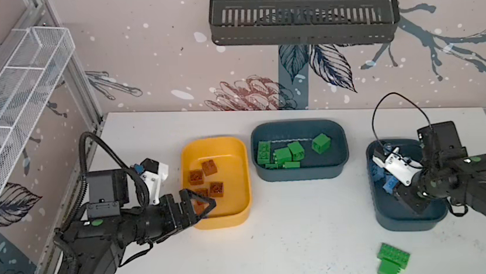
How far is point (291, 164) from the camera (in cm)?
110.3
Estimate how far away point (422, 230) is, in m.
1.003
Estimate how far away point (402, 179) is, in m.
0.823
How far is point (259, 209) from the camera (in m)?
1.038
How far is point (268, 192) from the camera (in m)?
1.085
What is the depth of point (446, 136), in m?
0.726
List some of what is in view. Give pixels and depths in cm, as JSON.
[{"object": "green lego", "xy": [392, 254], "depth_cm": 94.2}, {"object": "long green lego brick", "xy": [264, 147], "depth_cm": 114.4}, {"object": "green lego", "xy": [388, 269], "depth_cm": 92.6}, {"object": "yellow plastic bin", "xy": [218, 167], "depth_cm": 111.6}]
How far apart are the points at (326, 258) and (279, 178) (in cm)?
24.3
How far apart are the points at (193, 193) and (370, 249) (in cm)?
44.2
